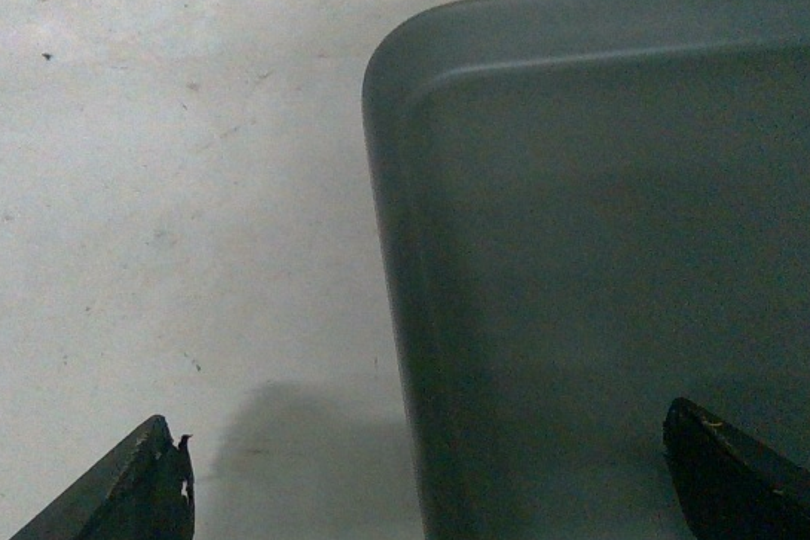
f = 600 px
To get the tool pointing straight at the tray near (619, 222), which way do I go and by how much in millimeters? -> 50 right, then 14 up
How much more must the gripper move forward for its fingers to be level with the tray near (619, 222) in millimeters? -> 50
